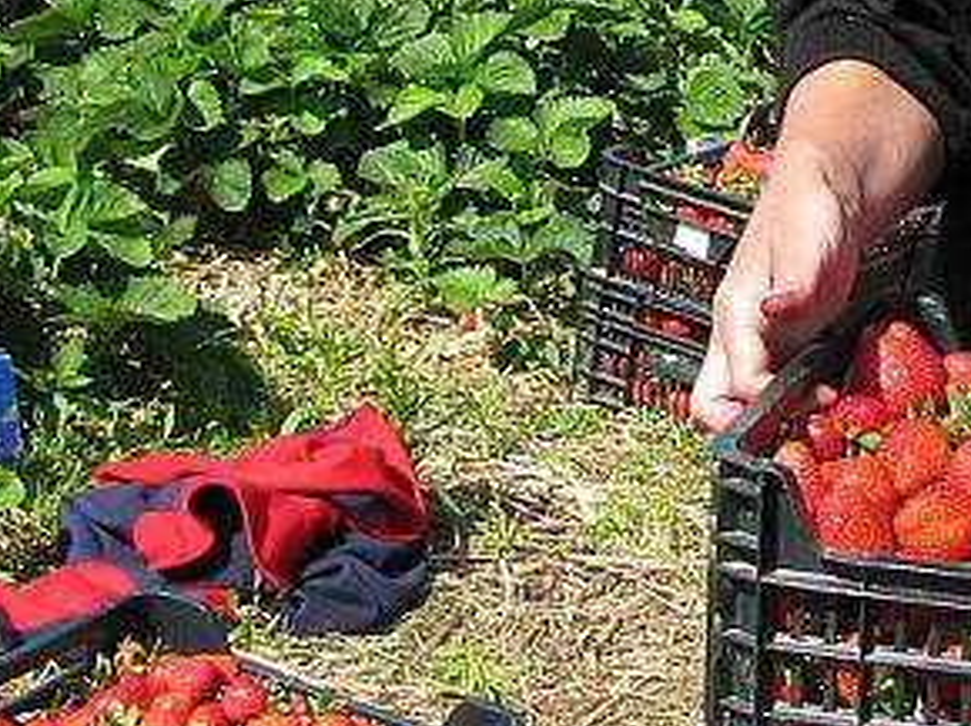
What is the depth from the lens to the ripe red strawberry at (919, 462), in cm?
214.3
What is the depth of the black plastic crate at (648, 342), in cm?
499.6
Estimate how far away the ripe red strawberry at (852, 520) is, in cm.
205.9
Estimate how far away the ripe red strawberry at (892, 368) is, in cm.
228.5
